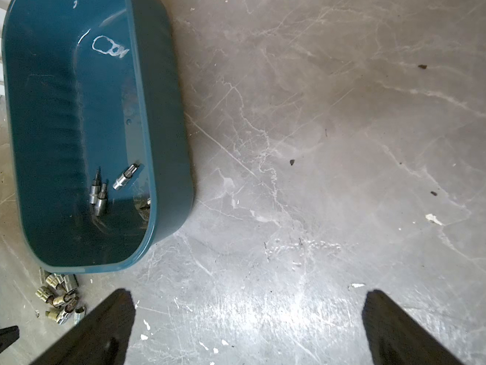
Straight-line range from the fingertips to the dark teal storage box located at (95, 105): 27.5 centimetres.
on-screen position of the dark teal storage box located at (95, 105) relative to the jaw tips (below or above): Above.
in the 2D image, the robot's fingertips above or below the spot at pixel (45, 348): Above.
